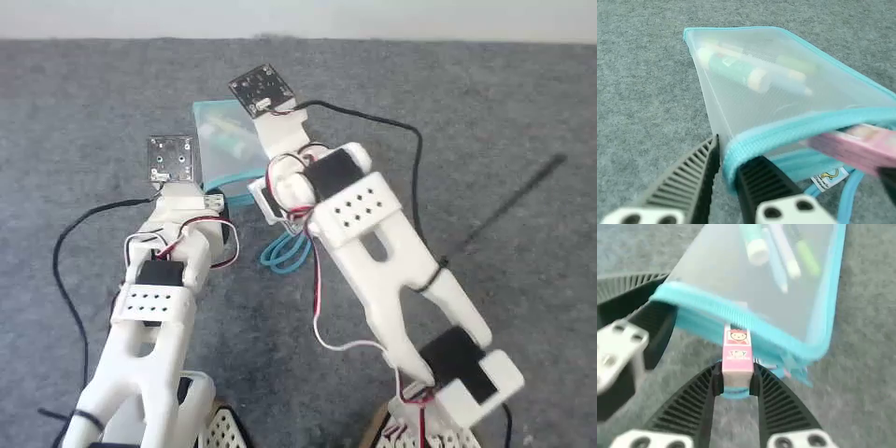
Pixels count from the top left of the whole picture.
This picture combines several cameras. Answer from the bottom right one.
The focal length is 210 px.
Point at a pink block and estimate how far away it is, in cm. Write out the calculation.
Position in the image: (737, 346)
Opposite edges: (737, 329), (737, 386)
Size in the image = 386 − 329 = 57 px
Physical size ≈ 3.6 cm
Distance from the camera = focal length × physical size / size in the image = 210 × 3.6 / 57 = 13.3 cm
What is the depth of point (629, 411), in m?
0.24
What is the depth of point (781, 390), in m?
0.10
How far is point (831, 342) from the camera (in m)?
0.24
